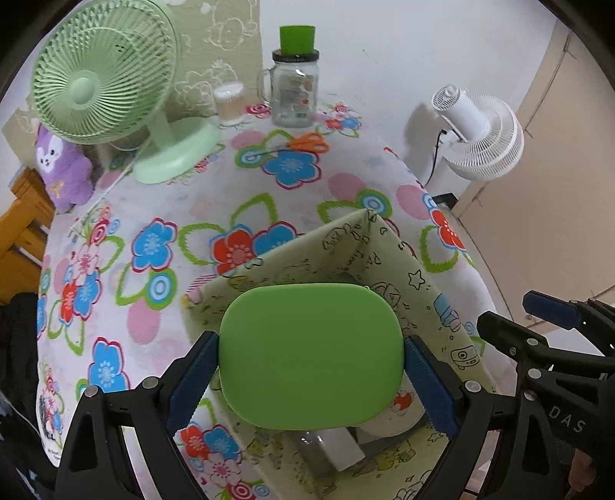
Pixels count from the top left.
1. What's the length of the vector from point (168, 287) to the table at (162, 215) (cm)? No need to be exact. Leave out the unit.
11
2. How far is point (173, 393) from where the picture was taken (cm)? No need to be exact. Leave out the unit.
6
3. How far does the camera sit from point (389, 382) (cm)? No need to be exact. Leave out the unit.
10
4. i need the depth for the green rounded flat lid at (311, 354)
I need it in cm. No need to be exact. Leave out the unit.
10
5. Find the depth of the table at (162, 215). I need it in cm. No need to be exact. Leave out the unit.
28
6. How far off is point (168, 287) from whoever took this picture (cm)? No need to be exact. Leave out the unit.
24
